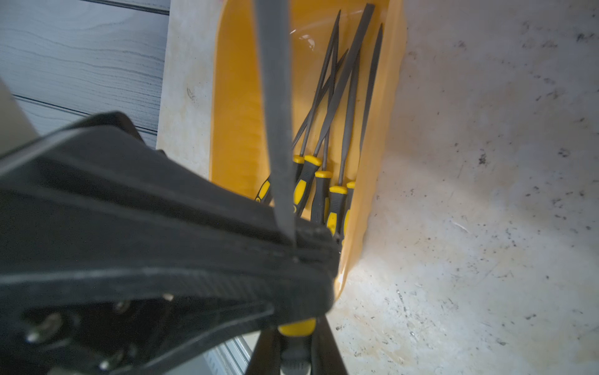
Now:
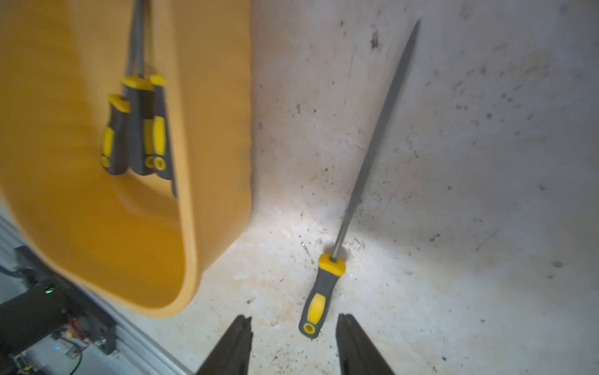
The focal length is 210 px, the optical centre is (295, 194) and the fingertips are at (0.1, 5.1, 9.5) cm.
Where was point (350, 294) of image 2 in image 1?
[437, 347]
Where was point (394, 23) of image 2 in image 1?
[500, 150]
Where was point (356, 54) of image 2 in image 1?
[465, 165]
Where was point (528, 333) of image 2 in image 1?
out of view
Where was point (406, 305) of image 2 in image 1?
[496, 373]
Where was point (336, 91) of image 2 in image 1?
[445, 185]
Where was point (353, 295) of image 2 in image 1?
[440, 349]
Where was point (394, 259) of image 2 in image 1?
[486, 326]
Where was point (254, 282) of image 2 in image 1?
[346, 313]
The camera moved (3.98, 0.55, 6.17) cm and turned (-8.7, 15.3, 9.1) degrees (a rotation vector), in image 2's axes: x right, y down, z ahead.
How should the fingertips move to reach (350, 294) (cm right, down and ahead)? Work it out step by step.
In image 1: (437, 347)
Lens distortion: small
Corrected for the turn = (437, 347) rotated by (8.7, -15.3, -9.1) degrees = (374, 272)
Disparity in x = 374 - 350 = 24 px
Pixels from centre = 374 - 295 = 79 px
Depth = (focal length * move right - pixels from centre * move ahead) / disparity = (210 * 3.98 - 79 * 6.17) / 24 = (835.8 - 487.43) / 24 = 348.37 / 24 = 14.5 cm
Right of the camera ~ 3.7 cm
Down from the camera ~ 6.4 cm
From the fingertips = (right, down, depth) - fingertips = (3.7, 6.4, 14.5) - (0.1, 5.1, 9.5) = (3.6, 1.3, 5.0) cm
Would closing now pinch that exact spot? no
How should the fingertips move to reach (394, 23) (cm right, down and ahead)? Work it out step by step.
In image 1: (500, 150)
Lens distortion: small, but non-square pixels can throw off triangulation
Depth ~ 9.3 cm
Right of the camera ~ 4.4 cm
Down from the camera ~ -7.0 cm
From the fingertips = (right, down, depth) - fingertips = (4.4, -7.0, 9.3) - (0.1, 5.1, 9.5) = (4.3, -12.1, -0.2) cm
Would closing now pinch that exact spot? no
